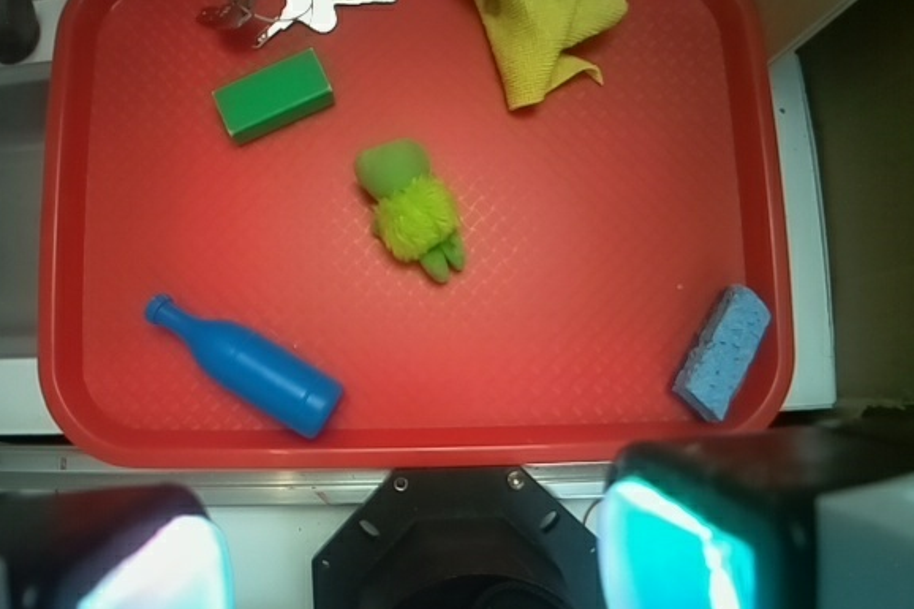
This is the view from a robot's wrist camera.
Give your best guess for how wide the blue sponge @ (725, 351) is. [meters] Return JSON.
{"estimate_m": 0.030}

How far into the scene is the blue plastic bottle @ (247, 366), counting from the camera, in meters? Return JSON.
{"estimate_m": 0.259}

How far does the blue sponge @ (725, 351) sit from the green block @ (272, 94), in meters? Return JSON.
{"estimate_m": 0.280}

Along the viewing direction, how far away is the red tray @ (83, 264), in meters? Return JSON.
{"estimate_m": 0.284}

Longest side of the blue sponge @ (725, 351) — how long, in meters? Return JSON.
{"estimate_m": 0.071}

